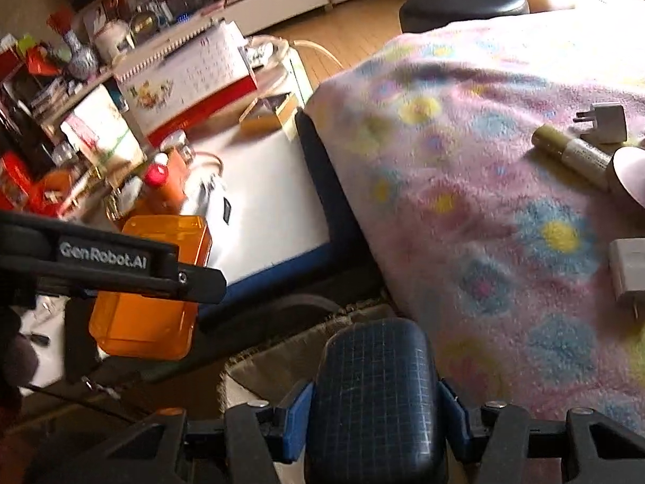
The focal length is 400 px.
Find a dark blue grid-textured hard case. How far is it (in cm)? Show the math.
Location: (376, 396)
Endpoints: (311, 406), (440, 406)
Size in the image = 440 − 311 = 129 px
Real size ≈ 3.8 cm
Depth = focal length × real size / size in the image = 400 × 3.8 / 129 = 11.8 cm
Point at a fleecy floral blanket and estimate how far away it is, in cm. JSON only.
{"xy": [528, 286], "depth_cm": 25.8}
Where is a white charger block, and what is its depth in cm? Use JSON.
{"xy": [634, 274], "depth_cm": 21.4}
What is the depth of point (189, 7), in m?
1.990
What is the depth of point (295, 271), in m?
0.436
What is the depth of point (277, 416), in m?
0.097
